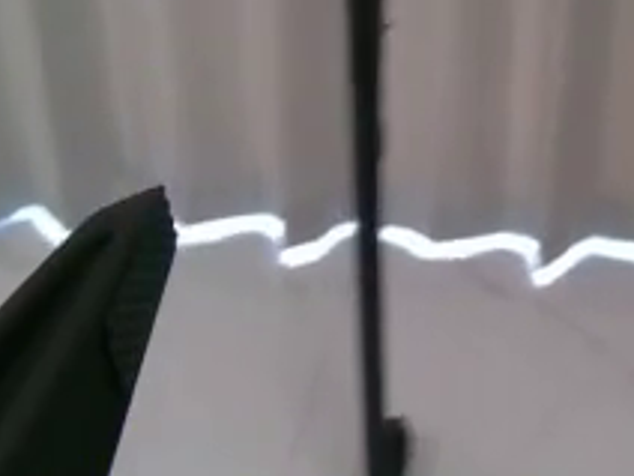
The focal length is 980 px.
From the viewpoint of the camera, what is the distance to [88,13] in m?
1.571

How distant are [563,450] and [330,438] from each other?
0.297 metres

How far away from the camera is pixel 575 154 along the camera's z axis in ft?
4.955

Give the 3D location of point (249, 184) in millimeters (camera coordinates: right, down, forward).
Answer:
(-104, -89, 1657)

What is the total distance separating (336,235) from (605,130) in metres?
0.478

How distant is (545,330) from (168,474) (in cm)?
57.4

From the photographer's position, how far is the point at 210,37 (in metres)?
1.541

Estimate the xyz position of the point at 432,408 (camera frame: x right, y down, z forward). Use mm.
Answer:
(157, 228, 1281)

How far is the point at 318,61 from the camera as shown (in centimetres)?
152.4

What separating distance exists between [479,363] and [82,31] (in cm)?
80.8

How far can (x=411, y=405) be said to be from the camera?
4.231ft

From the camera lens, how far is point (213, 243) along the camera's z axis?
1.665 m

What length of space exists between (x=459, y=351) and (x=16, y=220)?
0.813 m

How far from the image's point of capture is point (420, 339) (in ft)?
4.634

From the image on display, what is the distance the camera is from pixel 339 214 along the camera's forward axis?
1.653 meters

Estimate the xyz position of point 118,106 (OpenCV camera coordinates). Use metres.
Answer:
(-0.316, -0.215, 1.653)

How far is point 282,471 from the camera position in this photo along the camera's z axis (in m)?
1.195

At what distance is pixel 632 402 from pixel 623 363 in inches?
3.48
